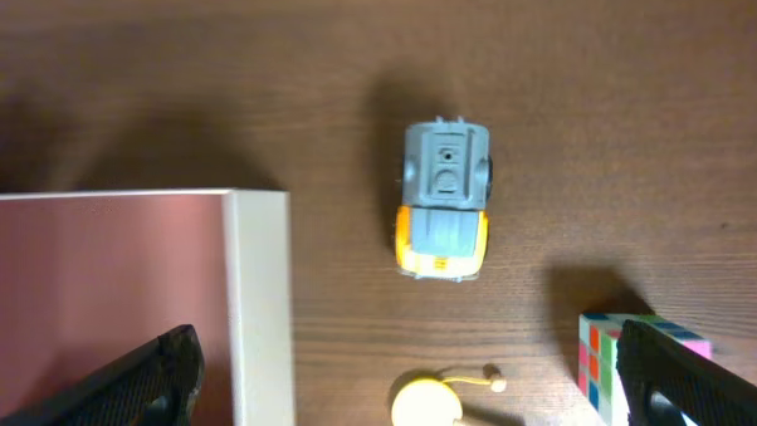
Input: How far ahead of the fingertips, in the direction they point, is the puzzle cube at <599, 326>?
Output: 135 mm from the fingertips.
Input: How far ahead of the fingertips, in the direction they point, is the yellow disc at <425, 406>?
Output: 139 mm from the fingertips.
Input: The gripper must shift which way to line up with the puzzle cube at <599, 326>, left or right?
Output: It's right for the puzzle cube at <599, 326>.
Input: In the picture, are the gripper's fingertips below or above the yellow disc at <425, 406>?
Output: The gripper's fingertips appear above the yellow disc at <425, 406> in the picture.
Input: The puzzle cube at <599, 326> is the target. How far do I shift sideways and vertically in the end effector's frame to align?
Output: Move the gripper 130 mm to the right and 114 mm down.
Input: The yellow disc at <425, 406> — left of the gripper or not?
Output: No
